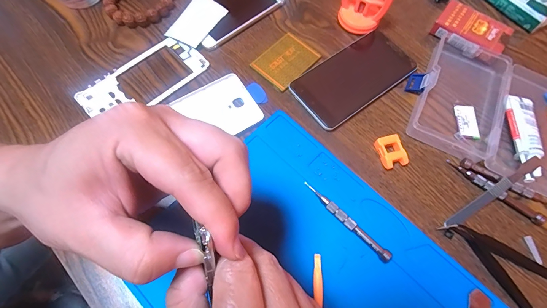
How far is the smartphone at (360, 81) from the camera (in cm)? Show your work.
Edges: (306, 111), (397, 46)
Physical span across the view ≈ 13.5 cm
Span in the image = √((397 - 306)² + (111 - 46)²) = 112 px
Focal length ≈ 300 px
Depth = focal length × physical span / span in the image = 300 × 13.5 / 112 = 36.2 cm
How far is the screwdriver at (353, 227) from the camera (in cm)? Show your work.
Edges: (305, 182), (390, 260)
Physical span across the view ≈ 11.3 cm
Span in the image = √((390 - 305)² + (260 - 182)²) = 115 px
Depth = focal length × physical span / span in the image = 300 × 11.3 / 115 = 29.5 cm
